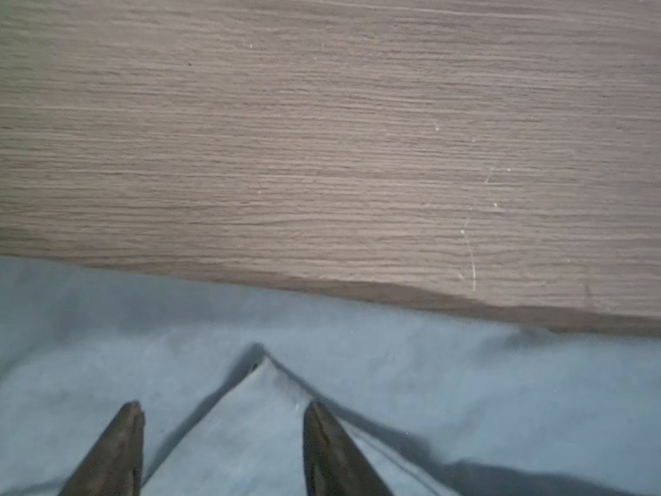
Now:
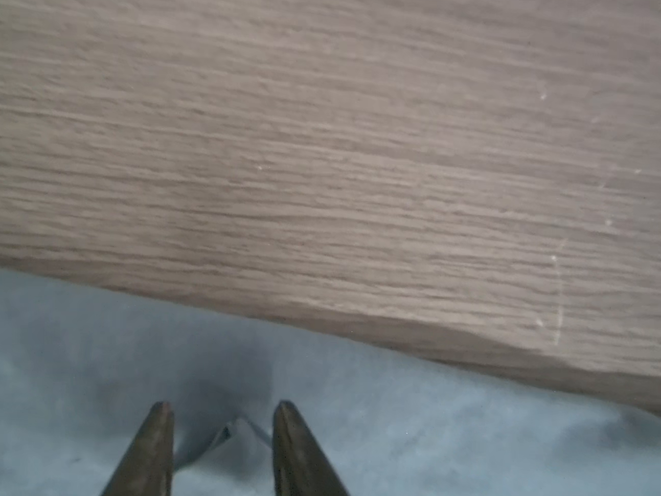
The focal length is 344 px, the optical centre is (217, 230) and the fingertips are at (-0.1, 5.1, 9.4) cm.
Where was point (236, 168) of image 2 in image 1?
[244, 194]
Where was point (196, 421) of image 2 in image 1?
[236, 357]
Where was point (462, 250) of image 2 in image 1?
[399, 232]
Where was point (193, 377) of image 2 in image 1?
[230, 330]
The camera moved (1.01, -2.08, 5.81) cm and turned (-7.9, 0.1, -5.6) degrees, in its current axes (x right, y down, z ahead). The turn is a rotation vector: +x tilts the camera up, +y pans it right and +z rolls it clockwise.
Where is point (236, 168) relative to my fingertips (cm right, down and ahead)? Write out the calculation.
Match in image 1: (244, 194)
Lens distortion: small
With the camera's turn undone = (244, 194) rotated by (7.9, -0.1, 5.6) degrees = (250, 148)
Disparity in y = 148 - 168 = -20 px
Pixels from centre = 148 - 230 = -82 px
Depth = (focal length × move down - pixels from centre × move ahead) / disparity = (344 × (-2.08) - (-82) × 5.81) / (-20) = (-715.52 - (-476.42)) / (-20) = -239.1 / (-20) = 12.0 cm
Right of the camera ≈ 0.7 cm
Down from the camera ≈ -2.0 cm
From the fingertips = (right, down, depth) - fingertips = (0.7, -2.0, 12.0) - (-0.1, 5.1, 9.4) = (0.8, -7.1, 2.6) cm
Between the fingers? no
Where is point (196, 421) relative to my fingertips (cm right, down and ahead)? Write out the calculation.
Match in image 1: (236, 357)
Lens distortion: small
With the camera's turn undone = (236, 357) rotated by (7.9, -0.1, 5.6) degrees = (225, 307)
Disparity in y = 307 - 421 = -114 px
Pixels from centre = 307 - 230 = 77 px
Depth = (focal length × move down - pixels from centre × move ahead) / disparity = (344 × (-2.08) - 77 × 5.81) / (-114) = (-715.52 - 447.37) / (-114) = -1162.89 / (-114) = 10.2 cm
Right of the camera ≈ -0.6 cm
Down from the camera ≈ 5.3 cm
From the fingertips = (right, down, depth) - fingertips = (-0.6, 5.3, 10.2) - (-0.1, 5.1, 9.4) = (-0.5, 0.2, 0.8) cm
Between the fingers? maybe
